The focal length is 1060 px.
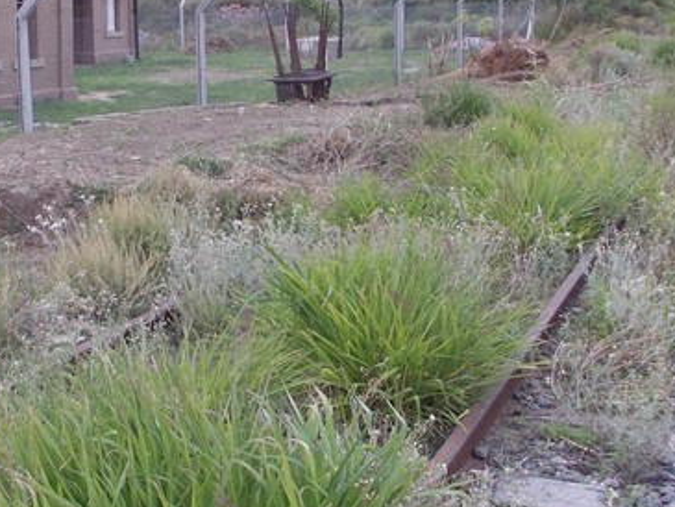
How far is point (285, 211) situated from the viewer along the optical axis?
295 inches

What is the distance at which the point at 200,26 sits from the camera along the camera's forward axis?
16347 mm

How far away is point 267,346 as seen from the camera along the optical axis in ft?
13.4

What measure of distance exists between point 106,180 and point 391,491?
6.05 metres

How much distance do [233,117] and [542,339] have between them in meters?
8.77

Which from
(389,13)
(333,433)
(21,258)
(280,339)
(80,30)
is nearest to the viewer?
(333,433)

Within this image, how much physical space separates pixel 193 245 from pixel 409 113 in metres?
5.57

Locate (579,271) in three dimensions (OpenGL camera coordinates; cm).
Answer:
(138, -10, -630)

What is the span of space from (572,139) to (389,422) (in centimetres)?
522

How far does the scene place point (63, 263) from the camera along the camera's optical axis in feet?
19.4

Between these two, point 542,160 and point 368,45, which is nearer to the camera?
point 542,160

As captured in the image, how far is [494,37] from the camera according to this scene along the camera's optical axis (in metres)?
28.1

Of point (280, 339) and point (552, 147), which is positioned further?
point (552, 147)

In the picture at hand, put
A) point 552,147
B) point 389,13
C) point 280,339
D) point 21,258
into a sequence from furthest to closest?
point 389,13, point 552,147, point 21,258, point 280,339

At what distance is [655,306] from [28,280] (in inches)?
129

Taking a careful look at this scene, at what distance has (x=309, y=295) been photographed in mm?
4584

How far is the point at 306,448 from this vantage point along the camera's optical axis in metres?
2.75

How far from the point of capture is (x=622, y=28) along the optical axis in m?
31.5

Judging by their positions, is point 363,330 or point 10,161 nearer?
point 363,330

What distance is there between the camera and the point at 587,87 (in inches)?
523

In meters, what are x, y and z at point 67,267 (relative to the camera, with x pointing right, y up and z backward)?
(-1.52, -0.08, -5.88)

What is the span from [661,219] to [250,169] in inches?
122

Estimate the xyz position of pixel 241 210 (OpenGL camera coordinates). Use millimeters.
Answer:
(-701, 317, -7728)
